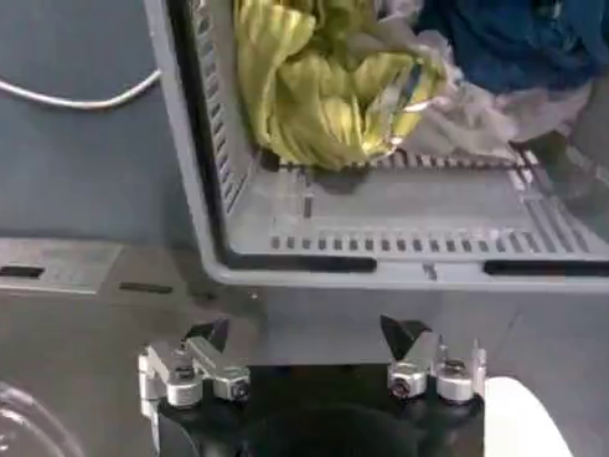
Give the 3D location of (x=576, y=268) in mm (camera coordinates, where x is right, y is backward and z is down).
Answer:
(224, -342, 33)

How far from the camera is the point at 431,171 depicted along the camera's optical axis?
1.440 feet

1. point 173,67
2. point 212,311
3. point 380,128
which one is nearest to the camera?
point 173,67

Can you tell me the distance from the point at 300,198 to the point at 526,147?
238mm

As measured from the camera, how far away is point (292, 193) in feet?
1.372

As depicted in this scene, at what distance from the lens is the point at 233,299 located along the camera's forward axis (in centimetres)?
52.0

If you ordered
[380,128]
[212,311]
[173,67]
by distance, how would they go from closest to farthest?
[173,67]
[380,128]
[212,311]

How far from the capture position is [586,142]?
39.2 centimetres

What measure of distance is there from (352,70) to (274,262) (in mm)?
175

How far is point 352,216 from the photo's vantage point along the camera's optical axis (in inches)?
15.74

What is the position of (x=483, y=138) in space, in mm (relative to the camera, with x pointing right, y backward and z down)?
(168, -391, -85)

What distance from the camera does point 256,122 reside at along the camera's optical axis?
357 mm

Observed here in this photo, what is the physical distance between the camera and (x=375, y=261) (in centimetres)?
35.0

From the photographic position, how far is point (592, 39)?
0.314 m

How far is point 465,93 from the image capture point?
0.363 m

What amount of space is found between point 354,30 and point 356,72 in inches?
1.47

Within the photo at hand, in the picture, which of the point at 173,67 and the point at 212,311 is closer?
the point at 173,67

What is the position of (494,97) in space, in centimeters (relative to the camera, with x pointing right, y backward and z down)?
(17.0, -37.2, -11.7)

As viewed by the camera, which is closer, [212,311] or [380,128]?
[380,128]

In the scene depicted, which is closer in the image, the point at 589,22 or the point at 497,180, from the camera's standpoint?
the point at 589,22

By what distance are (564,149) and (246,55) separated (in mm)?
324

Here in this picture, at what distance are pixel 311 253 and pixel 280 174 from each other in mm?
114

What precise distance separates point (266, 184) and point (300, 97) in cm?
10.2
